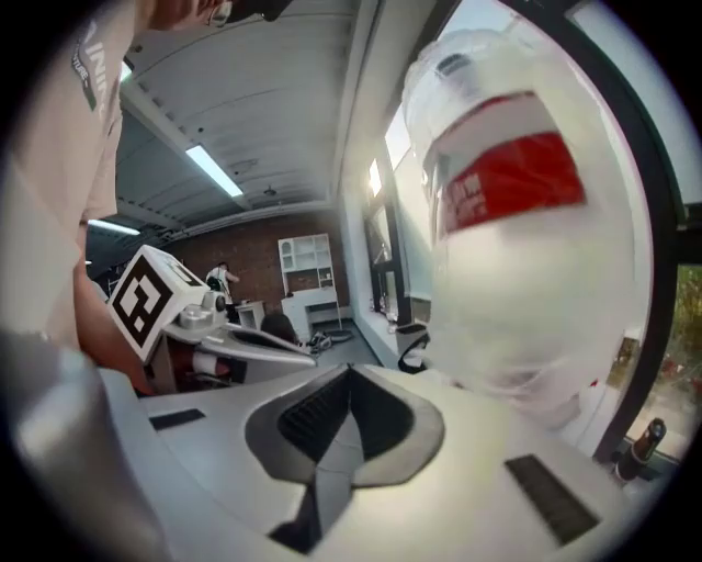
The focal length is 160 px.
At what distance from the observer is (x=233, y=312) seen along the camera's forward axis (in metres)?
2.702

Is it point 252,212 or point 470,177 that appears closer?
point 470,177

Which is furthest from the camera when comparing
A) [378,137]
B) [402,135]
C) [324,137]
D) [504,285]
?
[324,137]

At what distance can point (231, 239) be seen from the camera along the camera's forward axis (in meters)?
3.086

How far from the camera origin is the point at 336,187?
2.887 meters

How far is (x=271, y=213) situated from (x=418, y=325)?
10.900 ft

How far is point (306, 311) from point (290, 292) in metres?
0.595

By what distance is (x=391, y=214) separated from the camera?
5.250 feet

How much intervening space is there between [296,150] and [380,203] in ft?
4.806

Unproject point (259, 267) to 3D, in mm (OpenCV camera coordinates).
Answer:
(-2009, -306, 3238)

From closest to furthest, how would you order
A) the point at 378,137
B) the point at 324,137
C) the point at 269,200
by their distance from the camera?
1. the point at 378,137
2. the point at 324,137
3. the point at 269,200

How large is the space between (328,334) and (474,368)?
9.525ft

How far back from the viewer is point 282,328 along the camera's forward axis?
0.963m

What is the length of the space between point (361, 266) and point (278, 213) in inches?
83.21

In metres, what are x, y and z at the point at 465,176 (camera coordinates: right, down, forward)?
(0.086, -0.081, 0.100)

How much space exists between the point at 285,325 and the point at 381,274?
1.736 meters

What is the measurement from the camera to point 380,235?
230.8 centimetres

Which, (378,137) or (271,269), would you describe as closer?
(378,137)

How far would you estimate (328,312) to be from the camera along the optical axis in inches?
139.15

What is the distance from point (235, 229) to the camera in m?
3.081

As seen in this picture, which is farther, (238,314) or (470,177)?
(238,314)

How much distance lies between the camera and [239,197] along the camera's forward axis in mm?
2545

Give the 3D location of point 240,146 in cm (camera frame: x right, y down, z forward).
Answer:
(-147.7, -176.9, 154.9)
